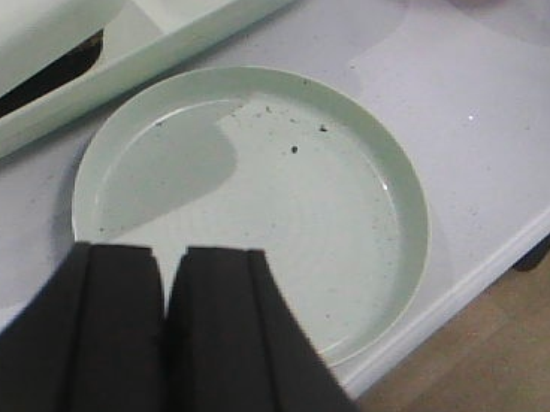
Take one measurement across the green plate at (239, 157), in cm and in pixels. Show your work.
Actual size ~ 18.3 cm
Edge pixels: (111, 118), (422, 270)
Apparent size = sqrt((422 - 111)**2 + (270 - 118)**2) = 346 px
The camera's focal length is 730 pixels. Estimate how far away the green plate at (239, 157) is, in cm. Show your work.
Distance = focal length * actual size / apparent size = 730 * 18.3 / 346 = 38.6 cm
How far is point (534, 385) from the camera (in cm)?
109.7
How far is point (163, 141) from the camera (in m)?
0.422
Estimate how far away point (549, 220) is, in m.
0.400
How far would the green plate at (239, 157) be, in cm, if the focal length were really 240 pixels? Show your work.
Distance = focal length * actual size / apparent size = 240 * 18.3 / 346 = 12.7 cm
